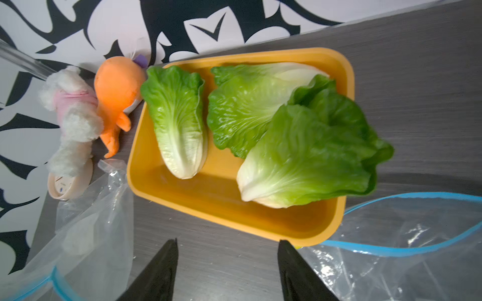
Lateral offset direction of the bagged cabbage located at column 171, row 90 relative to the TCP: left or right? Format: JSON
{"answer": "left"}

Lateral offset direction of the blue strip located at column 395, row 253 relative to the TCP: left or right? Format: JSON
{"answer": "right"}

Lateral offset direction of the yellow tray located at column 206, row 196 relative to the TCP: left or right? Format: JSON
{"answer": "left"}

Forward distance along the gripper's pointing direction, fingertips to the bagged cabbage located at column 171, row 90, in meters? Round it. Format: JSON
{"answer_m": 0.22}

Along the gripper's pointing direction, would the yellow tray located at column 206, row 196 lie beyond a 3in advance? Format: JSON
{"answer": true}

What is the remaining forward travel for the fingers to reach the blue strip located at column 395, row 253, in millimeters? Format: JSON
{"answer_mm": 68}

